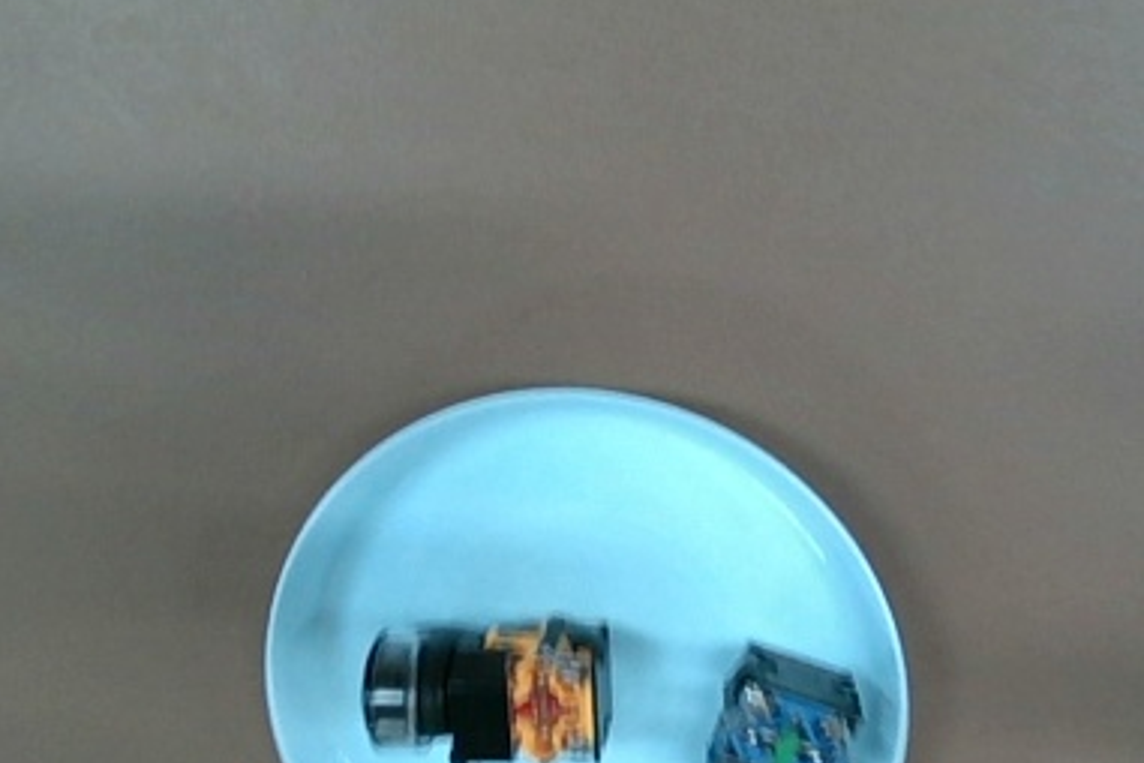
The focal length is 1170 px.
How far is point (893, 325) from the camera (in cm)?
30.6
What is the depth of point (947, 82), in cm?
28.6
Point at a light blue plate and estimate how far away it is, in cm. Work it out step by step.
Pixel: (614, 509)
Endpoints: (268, 686), (905, 686)
Size in pixels = 905 - 268 = 637 px
Actual size ~ 18.2 cm
Depth = focal length * actual size / size in pixels = 1170 * 18.2 / 637 = 33.4 cm
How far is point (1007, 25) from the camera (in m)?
0.280
